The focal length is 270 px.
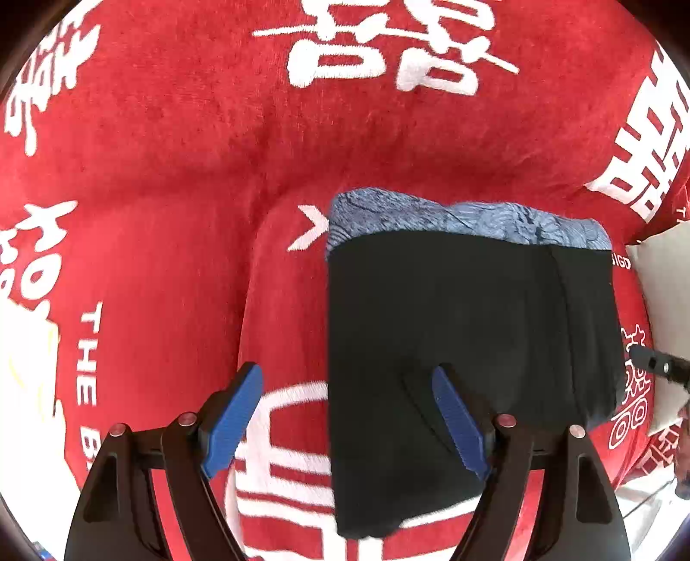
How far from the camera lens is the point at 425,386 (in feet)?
0.41

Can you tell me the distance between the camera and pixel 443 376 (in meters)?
0.10

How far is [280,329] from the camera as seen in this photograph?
213mm

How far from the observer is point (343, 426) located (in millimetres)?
127

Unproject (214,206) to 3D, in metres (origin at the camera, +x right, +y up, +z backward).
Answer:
(-0.134, 0.089, -0.231)

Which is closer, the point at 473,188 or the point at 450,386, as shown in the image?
the point at 450,386

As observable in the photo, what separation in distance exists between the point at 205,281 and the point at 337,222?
5.52 inches

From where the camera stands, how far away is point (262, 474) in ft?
0.57

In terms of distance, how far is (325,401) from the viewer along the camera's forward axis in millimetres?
187

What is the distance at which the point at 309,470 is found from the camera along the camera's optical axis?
0.566ft

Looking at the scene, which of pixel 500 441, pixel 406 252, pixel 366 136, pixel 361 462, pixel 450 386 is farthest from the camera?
pixel 366 136

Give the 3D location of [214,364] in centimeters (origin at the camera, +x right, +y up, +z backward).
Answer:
(-11.4, -5.8, -19.9)

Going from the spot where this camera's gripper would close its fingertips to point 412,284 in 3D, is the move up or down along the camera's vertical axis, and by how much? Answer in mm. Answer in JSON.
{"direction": "up", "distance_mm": 41}

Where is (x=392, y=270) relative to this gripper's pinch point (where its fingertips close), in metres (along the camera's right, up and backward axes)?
(0.023, 0.048, -0.010)

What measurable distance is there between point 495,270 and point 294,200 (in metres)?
0.19

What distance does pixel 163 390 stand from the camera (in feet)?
0.57

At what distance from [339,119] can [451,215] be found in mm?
110

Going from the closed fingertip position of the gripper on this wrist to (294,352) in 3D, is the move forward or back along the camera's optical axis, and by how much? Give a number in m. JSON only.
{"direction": "forward", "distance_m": 0.075}

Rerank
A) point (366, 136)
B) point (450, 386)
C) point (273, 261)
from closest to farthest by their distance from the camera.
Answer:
point (450, 386) < point (366, 136) < point (273, 261)

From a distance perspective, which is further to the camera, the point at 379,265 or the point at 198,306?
the point at 198,306

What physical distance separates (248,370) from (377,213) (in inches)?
4.24

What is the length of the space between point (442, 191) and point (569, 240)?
0.14 m

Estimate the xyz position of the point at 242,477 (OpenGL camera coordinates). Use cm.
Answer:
(-8.9, -15.2, -17.1)

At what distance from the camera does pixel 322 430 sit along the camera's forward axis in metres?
0.18

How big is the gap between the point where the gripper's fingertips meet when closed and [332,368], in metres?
0.01

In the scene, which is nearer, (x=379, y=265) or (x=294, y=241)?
(x=379, y=265)

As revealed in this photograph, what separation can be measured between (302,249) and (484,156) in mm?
191
